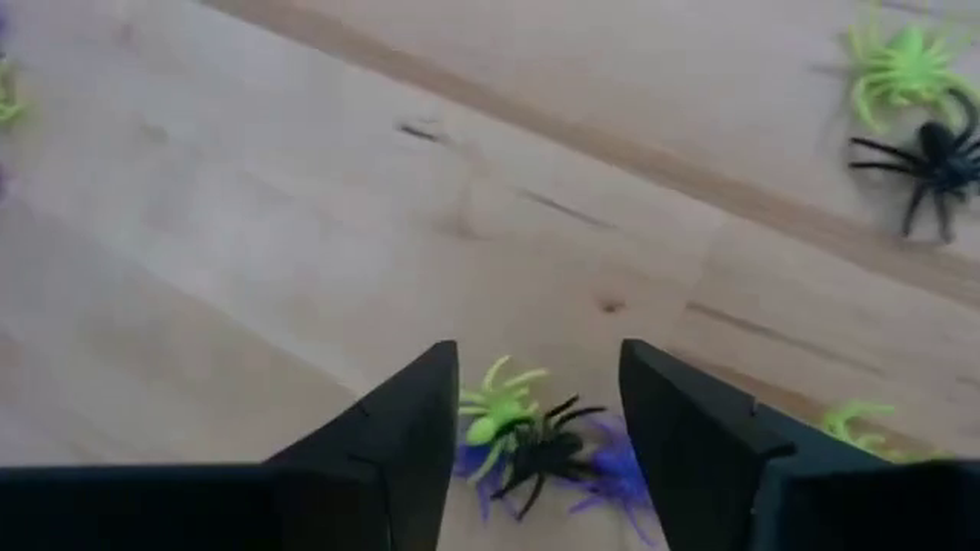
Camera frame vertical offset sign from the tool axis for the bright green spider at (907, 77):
up
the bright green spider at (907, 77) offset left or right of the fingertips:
right: 8.5 centimetres
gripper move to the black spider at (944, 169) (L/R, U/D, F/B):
right: 9.1 centimetres, up: 3.9 centimetres and forward: 1.8 centimetres
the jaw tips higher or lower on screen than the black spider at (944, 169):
lower
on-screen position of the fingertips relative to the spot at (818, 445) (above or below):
above
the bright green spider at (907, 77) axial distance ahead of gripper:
2.9 centimetres
